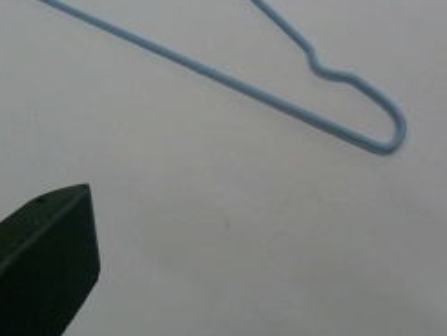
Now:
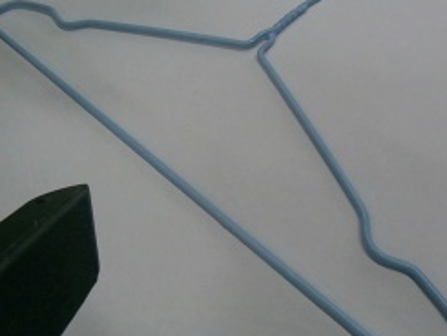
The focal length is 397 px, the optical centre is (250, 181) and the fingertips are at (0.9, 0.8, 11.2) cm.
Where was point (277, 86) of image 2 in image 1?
out of view
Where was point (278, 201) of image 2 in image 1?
[241, 52]
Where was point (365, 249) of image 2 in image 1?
[314, 71]
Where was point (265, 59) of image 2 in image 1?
out of view
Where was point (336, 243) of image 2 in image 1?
[291, 71]
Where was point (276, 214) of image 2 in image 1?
[241, 60]
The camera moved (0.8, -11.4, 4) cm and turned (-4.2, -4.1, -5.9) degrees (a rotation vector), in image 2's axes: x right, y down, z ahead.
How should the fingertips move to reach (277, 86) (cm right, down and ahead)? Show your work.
Same point in image 1: out of view, so can't triangulate
Depth by eye ~ 24.8 cm
Right of the camera = (x - centre x) * depth / focal length = (277 - 250) * 24.8 / 397 = 1.7 cm
Down from the camera = (y - centre y) * depth / focal length = (86 - 181) * 24.8 / 397 = -5.9 cm
From the fingertips = (right, down, depth) - fingertips = (1.7, -5.9, 24.8) - (0.9, 0.8, 11.2) = (0.8, -6.7, 13.6) cm
Between the fingers? no
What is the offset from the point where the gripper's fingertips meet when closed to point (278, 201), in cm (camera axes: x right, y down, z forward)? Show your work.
Same point in image 1: (241, 52)
Lens distortion: small
With the camera's turn undone = (241, 52) rotated by (4.2, 4.1, 5.9) degrees = (285, 20)
Shift in y = 20 - 201 = -181 px
Pixels from centre = 20 - 181 = -161 px
Depth = (focal length * move down - pixels from centre * move ahead) / shift = (397 * (-11.4) - (-161) * 4) / (-181) = (-4525.8 - (-644)) / (-181) = -3881.8 / (-181) = 21.4 cm
Right of the camera = (x - centre x) * depth / focal length = (278 - 250) * 21.4 / 397 = 1.5 cm
Down from the camera = (y - centre y) * depth / focal length = (201 - 181) * 21.4 / 397 = 1.1 cm
From the fingertips = (right, down, depth) - fingertips = (1.5, 1.1, 21.4) - (0.9, 0.8, 11.2) = (0.6, 0.3, 10.2) cm
Between the fingers? no
